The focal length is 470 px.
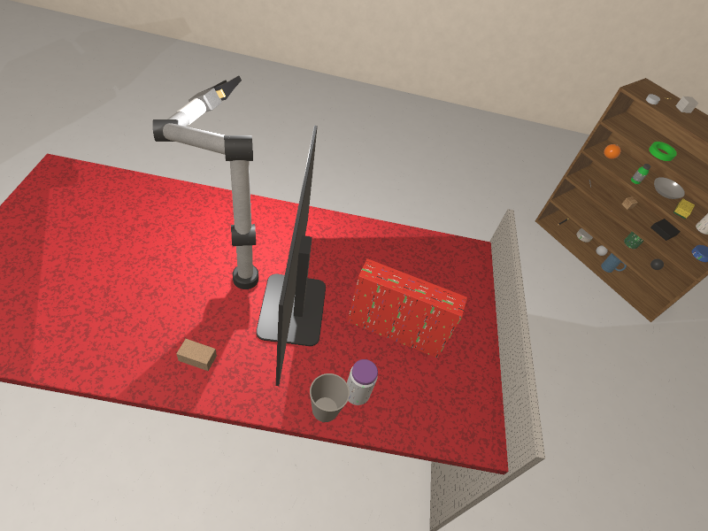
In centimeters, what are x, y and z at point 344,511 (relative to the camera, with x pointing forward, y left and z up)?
(164.9, 3.3, -86.2)

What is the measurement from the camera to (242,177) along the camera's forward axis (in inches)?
42.26

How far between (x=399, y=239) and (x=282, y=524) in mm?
1043

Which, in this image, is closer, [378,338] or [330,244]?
[378,338]

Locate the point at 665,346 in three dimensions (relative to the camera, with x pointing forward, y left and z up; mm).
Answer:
(2319, -1540, -400)

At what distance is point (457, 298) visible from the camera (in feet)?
3.779

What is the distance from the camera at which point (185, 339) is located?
1168 mm

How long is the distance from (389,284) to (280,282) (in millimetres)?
363

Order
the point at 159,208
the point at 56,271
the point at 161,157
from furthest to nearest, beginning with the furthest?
the point at 161,157 → the point at 159,208 → the point at 56,271

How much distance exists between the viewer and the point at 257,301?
131.4cm

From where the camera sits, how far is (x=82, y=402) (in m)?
1.749

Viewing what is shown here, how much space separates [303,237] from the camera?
3.650 feet

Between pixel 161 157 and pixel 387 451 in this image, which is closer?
pixel 387 451

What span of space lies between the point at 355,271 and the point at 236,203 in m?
0.452

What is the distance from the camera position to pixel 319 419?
1.113m

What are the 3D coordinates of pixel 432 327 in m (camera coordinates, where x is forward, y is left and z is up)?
(1.194, -0.199, -0.159)

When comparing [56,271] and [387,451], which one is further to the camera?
[56,271]

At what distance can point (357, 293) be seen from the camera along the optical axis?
3.947 ft

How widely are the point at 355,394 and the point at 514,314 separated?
1.602 ft

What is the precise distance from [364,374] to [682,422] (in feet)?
5.864

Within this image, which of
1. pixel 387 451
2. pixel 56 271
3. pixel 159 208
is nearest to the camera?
pixel 387 451

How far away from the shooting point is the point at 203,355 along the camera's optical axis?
1.148 m

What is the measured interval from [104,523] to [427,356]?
3.915 feet
